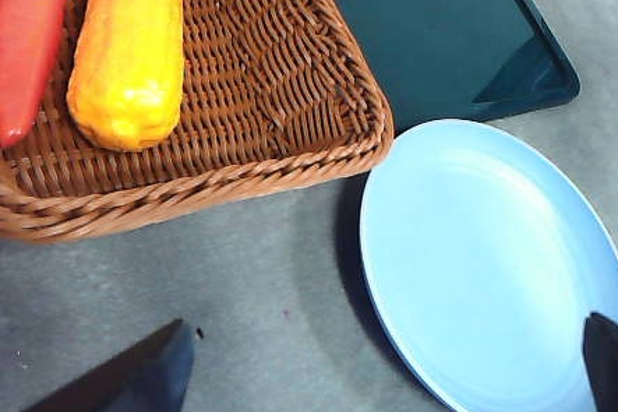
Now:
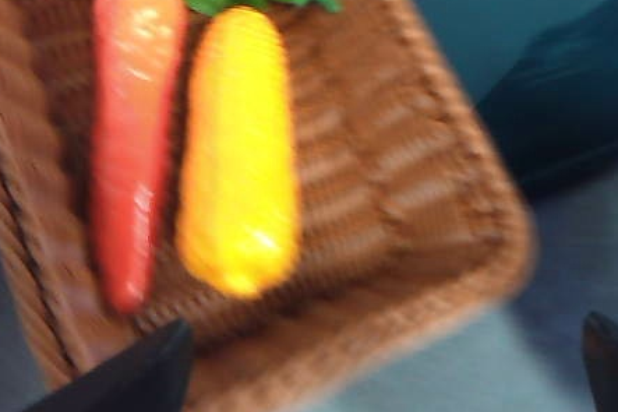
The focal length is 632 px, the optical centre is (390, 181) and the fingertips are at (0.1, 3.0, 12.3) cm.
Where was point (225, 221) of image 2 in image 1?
[115, 70]
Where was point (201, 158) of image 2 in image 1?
[98, 24]
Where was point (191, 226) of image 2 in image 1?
[83, 77]
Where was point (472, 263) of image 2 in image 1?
[341, 143]
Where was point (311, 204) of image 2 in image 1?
[202, 103]
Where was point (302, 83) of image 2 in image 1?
[199, 6]
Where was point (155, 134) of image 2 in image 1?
[54, 5]
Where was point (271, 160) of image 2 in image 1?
[162, 32]
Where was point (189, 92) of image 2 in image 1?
out of view
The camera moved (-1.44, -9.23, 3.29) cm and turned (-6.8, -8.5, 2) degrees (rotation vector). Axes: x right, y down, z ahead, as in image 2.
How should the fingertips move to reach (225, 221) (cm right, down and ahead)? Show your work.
Same point in image 1: (115, 70)
Lens distortion: small
With the camera's turn undone = (115, 70) rotated by (6.8, 8.5, -2) degrees = (210, 6)
Shift in y = 6 − 221 = -215 px
Pixels from centre = 6 − 181 = -175 px
Depth = (focal length × move down − pixels from centre × move ahead) ÷ shift = (632 × (-9.23) − (-175) × 3.29) ÷ (-215) = (-5833.36 − (-575.75)) ÷ (-215) = -5257.61 ÷ (-215) = 24.5 cm
Right of the camera = (x − centre x) × depth ÷ focal length = (225 − 390) × 24.5 ÷ 632 = -6.4 cm
Down from the camera = (y − centre y) × depth ÷ focal length = (221 − 181) × 24.5 ÷ 632 = 1.6 cm
From the fingertips = (right, down, depth) − fingertips = (-6.4, 1.6, 24.5) − (0.1, 3.0, 12.3) = (-6.5, -1.4, 12.2) cm
If I closed now, would that point be between the fingertips? no
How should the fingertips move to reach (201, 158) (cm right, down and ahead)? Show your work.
Same point in image 1: (98, 24)
Lens distortion: small
With the camera's turn undone = (98, 24) rotated by (6.8, 8.5, -2) degrees = (191, -38)
Shift in y = -38 − 158 = -196 px
Pixels from centre = -38 − 181 = -219 px
Depth = (focal length × move down − pixels from centre × move ahead) ÷ shift = (632 × (-9.23) − (-219) × 3.29) ÷ (-196) = (-5833.36 − (-720.51)) ÷ (-196) = -5112.85 ÷ (-196) = 26.1 cm
Right of the camera = (x − centre x) × depth ÷ focal length = (201 − 390) × 26.1 ÷ 632 = -7.8 cm
Down from the camera = (y − centre y) × depth ÷ focal length = (158 − 181) × 26.1 ÷ 632 = -0.9 cm
From the fingertips = (right, down, depth) − fingertips = (-7.8, -0.9, 26.1) − (0.1, 3.0, 12.3) = (-7.9, -3.9, 13.8) cm
If I closed now, would that point be between the fingertips? no
